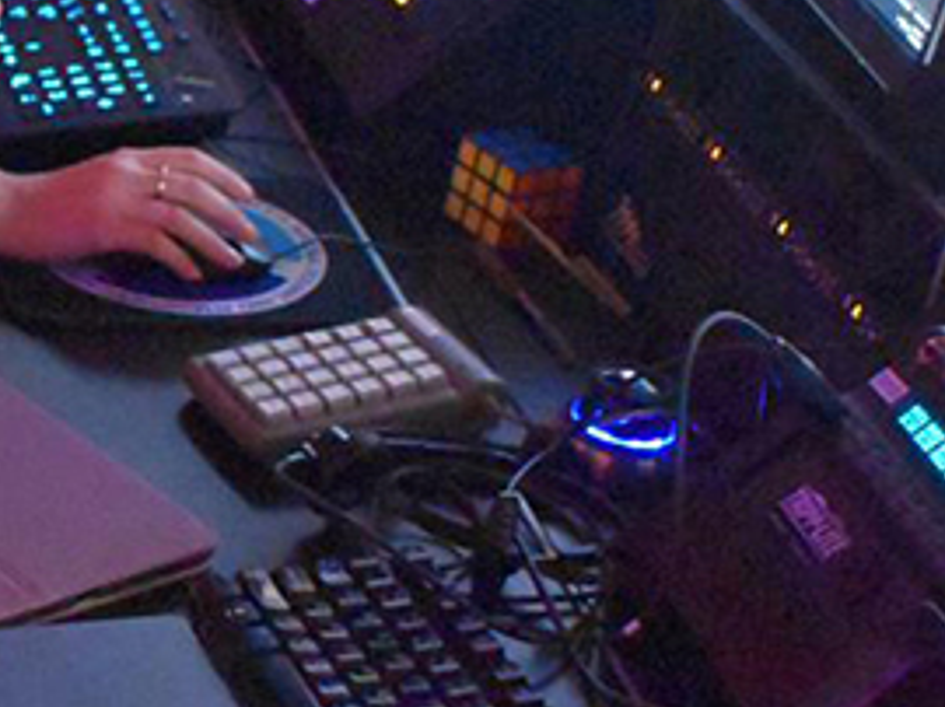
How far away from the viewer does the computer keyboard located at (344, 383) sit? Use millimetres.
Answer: 1893 millimetres.
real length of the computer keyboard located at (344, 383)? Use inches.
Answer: 6 inches.
